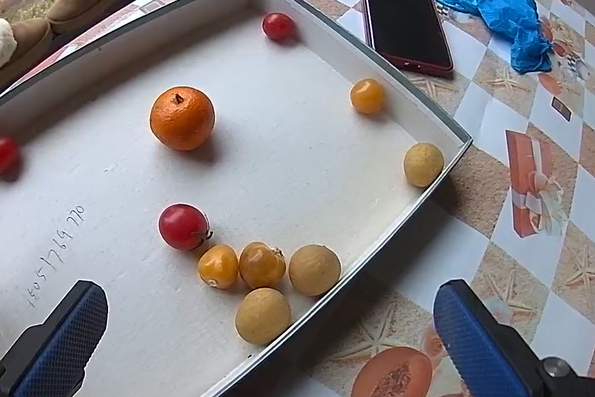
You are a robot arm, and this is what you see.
(1) For someone facing the lens head-on, which arm, right or left, would have to reach across their body to touch the red fruit @ (182, 225)?
Solution: Left
(2) For someone facing the camera, would it be right to tell them the tan round fruit @ (316, 268) is on their left compared to the red fruit @ (182, 225)?
Solution: Yes
(3) If only the left half of the picture were blacked out, would the red tomato @ (1, 153) be mostly blacked out too?
Solution: Yes
(4) If the photo is cropped starting at the lower edge, would the red fruit @ (182, 225) be removed before the large orange mandarin @ (182, 119)?
Solution: Yes
(5) Sweeping the red tomato @ (1, 153) away from the large orange mandarin @ (182, 119) means moving it which way in the image, left or right?
Solution: Left
